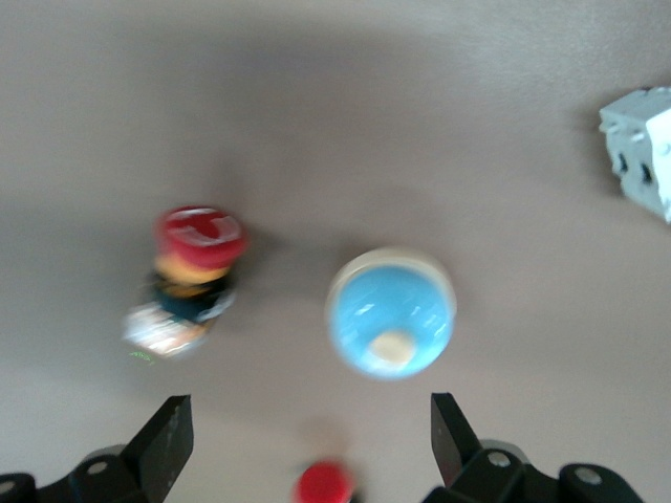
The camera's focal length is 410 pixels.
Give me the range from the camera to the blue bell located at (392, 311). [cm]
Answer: 17.5
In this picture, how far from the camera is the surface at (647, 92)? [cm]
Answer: 15.0
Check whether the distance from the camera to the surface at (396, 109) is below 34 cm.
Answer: Yes
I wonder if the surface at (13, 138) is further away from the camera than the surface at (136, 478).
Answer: Yes
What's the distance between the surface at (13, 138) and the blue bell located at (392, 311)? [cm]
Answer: 20.2
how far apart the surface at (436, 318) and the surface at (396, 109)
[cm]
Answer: 9.2
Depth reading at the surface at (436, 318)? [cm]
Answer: 17.8
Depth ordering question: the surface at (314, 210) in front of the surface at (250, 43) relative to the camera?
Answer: No
